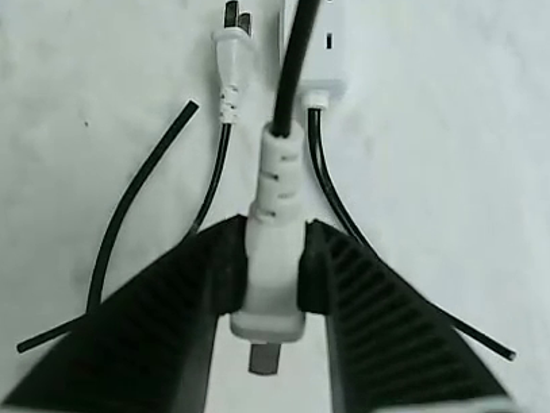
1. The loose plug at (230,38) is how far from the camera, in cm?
24 centimetres.
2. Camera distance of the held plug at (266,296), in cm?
13 centimetres.
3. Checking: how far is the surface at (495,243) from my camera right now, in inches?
9 inches.
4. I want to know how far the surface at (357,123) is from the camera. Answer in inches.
10 inches.
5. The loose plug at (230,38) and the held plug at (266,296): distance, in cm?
14 centimetres.
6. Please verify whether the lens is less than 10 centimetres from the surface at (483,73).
No.
